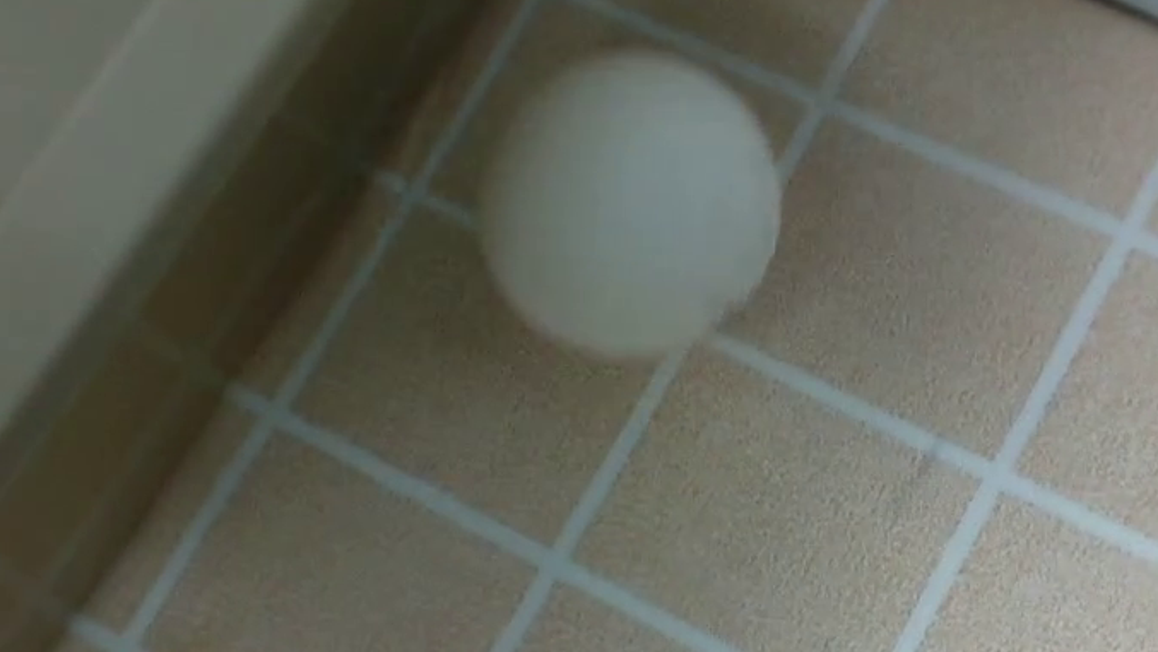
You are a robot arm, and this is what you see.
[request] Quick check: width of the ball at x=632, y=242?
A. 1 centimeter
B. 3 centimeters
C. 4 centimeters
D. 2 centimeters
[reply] C. 4 centimeters
